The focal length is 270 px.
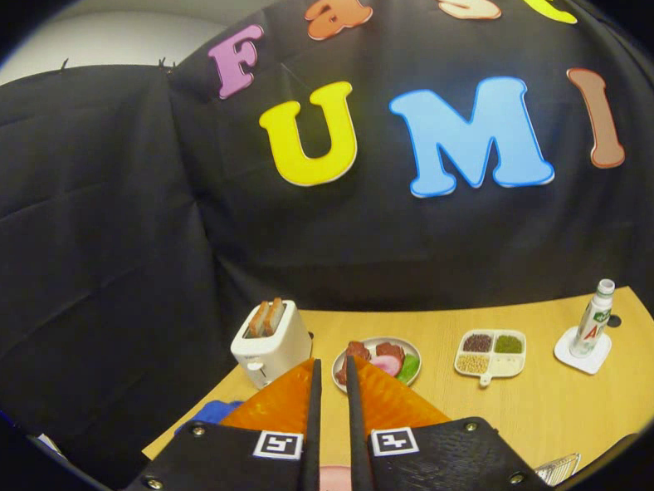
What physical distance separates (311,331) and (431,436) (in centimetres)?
77.4

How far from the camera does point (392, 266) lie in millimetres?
755

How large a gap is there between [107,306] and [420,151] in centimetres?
104.8

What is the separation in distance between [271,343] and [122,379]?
660mm

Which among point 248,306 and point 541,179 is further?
point 248,306

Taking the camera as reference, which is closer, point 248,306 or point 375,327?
point 375,327

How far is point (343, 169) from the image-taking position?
0.699 metres

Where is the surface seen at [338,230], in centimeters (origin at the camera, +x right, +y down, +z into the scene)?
(3.2, -5.0, 78.2)

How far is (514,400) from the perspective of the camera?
33.3 cm

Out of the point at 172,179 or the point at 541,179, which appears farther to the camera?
the point at 172,179

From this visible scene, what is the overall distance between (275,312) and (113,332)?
1.995 feet

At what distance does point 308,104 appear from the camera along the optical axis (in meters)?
0.670

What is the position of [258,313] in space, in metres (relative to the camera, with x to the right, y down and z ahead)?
(-0.159, 0.179, 0.596)

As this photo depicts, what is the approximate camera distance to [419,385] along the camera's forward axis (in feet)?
1.547

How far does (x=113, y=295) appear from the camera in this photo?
674mm

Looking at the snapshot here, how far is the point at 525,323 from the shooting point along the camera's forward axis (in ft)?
1.768

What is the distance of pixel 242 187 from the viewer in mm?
870

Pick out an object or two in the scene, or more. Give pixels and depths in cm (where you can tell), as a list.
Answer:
- white toaster (270,341): 51.4 cm
- white divided dish (492,354): 47.4 cm
- white coaster (581,352)
- pink plate (336,478)
- small upright bottle (594,318)
